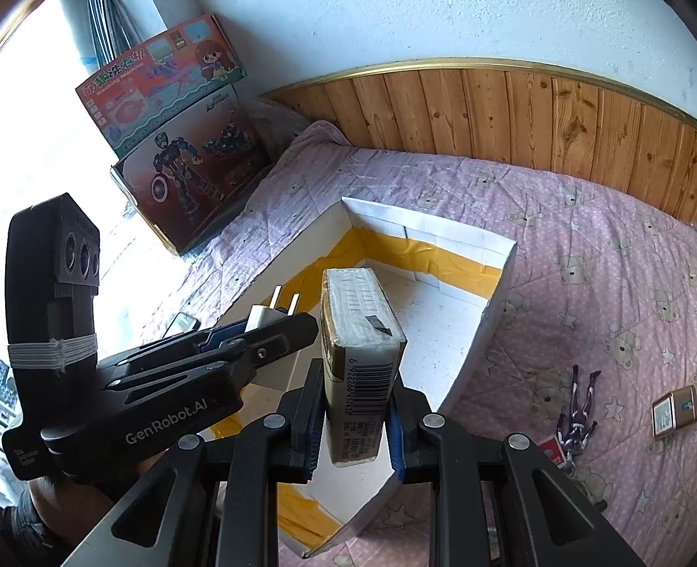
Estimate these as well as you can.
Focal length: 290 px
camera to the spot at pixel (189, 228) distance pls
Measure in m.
Approx. 0.694 meters.

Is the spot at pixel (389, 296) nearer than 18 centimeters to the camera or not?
No.

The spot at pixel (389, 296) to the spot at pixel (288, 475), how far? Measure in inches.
Approx. 12.7 inches.

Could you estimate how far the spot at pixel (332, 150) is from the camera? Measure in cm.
Approx. 71.9 centimeters.

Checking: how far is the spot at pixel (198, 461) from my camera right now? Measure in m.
Approx. 0.056 meters.

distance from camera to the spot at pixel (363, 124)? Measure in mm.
Approx. 653 millimeters.

